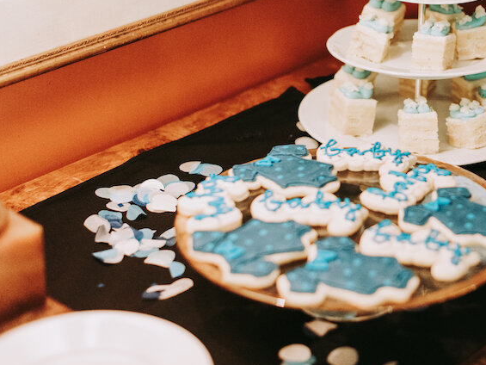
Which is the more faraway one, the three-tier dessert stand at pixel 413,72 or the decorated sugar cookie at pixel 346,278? the three-tier dessert stand
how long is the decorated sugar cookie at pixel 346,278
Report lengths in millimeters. approximately 119 millimeters
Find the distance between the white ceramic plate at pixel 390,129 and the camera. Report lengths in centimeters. approximately 146.4 centimeters
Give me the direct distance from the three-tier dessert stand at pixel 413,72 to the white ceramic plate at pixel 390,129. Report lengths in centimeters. approximately 9.2 centimeters
